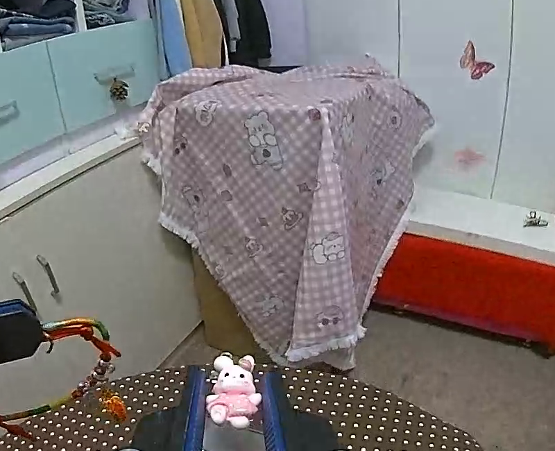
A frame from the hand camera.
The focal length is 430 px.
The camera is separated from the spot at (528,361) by 1240 mm.
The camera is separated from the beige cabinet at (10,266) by 732 mm.
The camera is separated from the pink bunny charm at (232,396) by 121 mm.
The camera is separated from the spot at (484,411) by 1097 mm.
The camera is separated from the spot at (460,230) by 1272 mm.
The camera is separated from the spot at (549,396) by 1103 mm.
